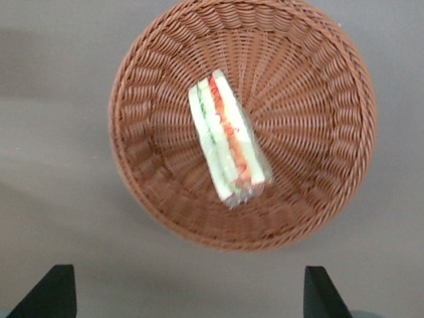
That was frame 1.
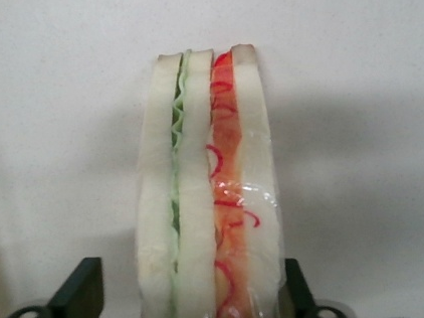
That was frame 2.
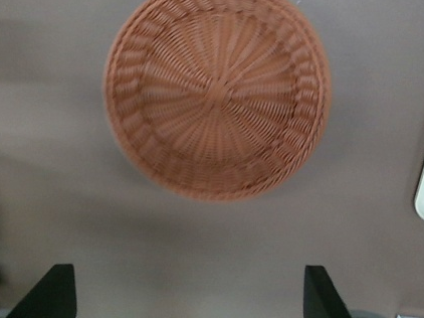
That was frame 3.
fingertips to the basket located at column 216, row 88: 406 mm
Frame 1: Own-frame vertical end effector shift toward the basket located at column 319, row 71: up
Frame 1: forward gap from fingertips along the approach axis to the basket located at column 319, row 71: 310 mm
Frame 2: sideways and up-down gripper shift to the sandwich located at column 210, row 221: right 8 mm, up 34 mm
